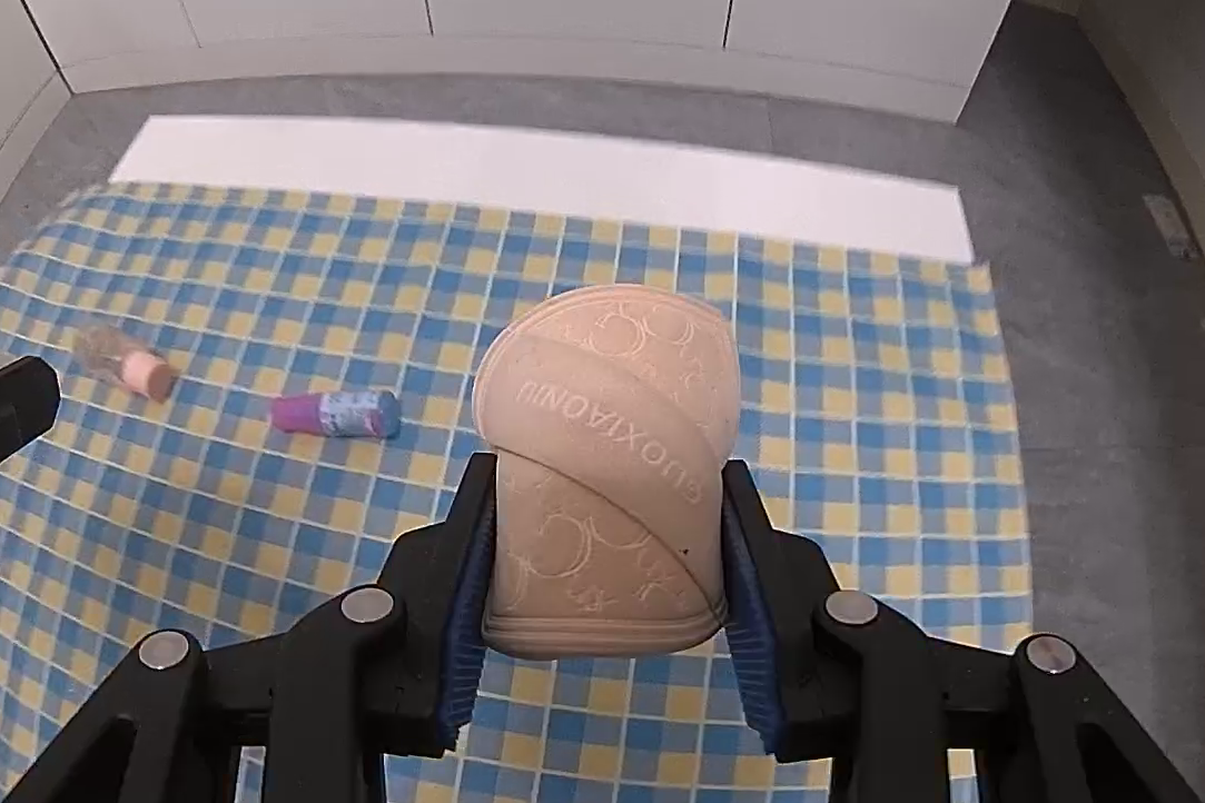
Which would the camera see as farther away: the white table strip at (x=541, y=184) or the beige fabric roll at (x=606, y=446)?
My answer is the white table strip.
